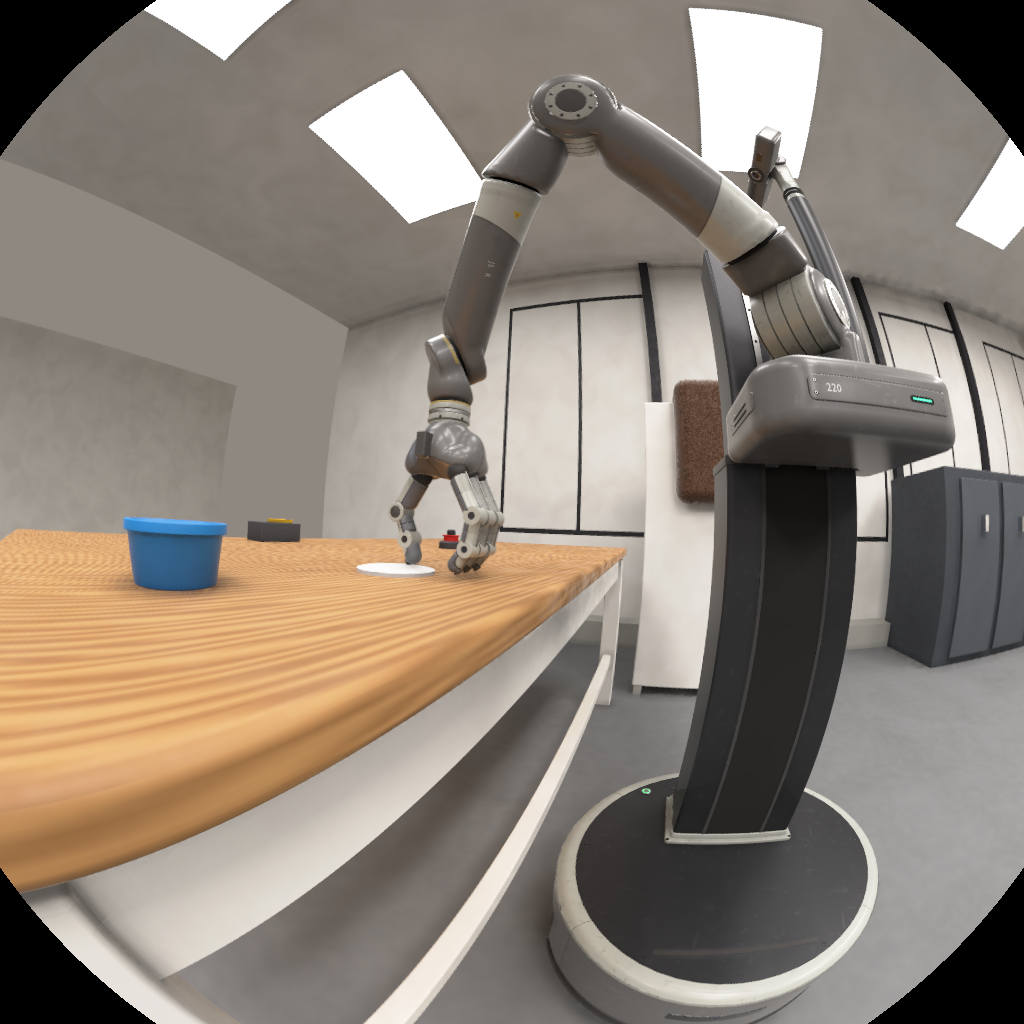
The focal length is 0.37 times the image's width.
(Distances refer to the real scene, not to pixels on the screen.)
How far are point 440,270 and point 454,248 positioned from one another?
36.2cm

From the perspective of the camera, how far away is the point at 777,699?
0.413 m

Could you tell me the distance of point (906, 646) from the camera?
4.647 feet

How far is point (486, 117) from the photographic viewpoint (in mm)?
1330

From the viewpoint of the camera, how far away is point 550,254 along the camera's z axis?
2.728m

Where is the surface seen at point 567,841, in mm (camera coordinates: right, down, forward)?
(97, 576, 474)

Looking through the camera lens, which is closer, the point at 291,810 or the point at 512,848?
the point at 291,810

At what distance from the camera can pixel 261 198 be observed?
66.04 inches

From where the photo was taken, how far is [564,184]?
189.6 centimetres

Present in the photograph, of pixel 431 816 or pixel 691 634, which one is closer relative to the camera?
pixel 431 816

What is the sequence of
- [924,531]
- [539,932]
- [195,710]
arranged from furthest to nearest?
[924,531] > [539,932] > [195,710]

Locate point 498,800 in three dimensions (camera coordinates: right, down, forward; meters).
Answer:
(-0.040, 0.845, 0.874)

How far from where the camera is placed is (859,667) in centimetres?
147.2

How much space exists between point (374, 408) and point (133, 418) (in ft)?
14.644

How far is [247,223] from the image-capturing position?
1892 millimetres

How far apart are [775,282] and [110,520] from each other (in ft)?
23.126

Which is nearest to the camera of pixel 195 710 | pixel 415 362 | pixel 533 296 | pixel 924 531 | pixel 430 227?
pixel 195 710

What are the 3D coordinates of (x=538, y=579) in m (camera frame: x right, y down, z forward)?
(0.035, 0.088, 0.484)

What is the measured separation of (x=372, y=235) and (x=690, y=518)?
3183mm

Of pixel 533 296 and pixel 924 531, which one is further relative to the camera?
pixel 533 296

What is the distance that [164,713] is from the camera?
2.70 inches

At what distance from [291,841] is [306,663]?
94 mm

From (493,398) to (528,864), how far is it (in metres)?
3.163
